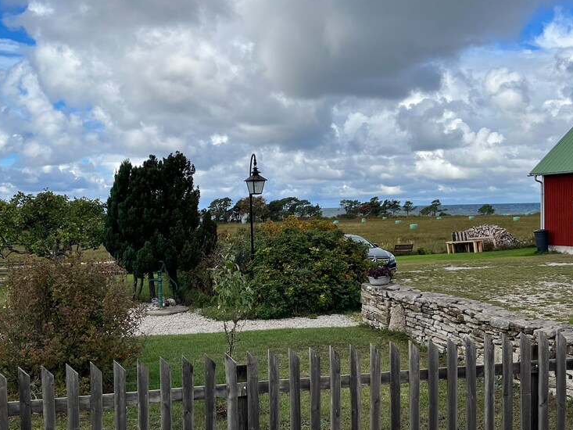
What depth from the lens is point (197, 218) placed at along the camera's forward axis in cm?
1882

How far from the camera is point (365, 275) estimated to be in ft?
54.8

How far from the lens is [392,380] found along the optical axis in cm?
470

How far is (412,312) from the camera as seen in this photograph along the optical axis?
12.4m

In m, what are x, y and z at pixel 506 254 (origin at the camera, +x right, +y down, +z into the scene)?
(10.73, 1.96, 33.47)

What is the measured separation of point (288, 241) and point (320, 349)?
6165 mm

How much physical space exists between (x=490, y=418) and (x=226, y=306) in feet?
15.7

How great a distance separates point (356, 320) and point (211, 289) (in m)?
4.58

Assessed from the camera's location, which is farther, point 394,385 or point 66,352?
point 66,352

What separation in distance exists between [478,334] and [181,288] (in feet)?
33.3

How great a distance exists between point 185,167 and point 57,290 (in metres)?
10.8

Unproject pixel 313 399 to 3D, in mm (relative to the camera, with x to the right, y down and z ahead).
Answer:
(178, 1251, 4512)

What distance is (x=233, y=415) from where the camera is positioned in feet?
14.4

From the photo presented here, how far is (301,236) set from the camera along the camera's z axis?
17.2m

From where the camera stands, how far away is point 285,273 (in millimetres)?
16129

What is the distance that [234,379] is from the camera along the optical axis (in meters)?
4.36

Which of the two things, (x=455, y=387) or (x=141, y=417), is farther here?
(x=455, y=387)

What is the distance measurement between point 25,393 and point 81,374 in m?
5.10

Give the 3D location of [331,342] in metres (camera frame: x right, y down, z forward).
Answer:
(0.79, 2.26, 11.82)

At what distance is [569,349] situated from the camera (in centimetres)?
807

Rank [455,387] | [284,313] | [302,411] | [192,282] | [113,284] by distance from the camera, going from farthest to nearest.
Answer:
[192,282] > [284,313] > [113,284] > [302,411] > [455,387]

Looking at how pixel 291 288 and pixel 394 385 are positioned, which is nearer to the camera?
pixel 394 385

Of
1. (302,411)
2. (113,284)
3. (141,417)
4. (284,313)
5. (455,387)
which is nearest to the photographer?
(141,417)
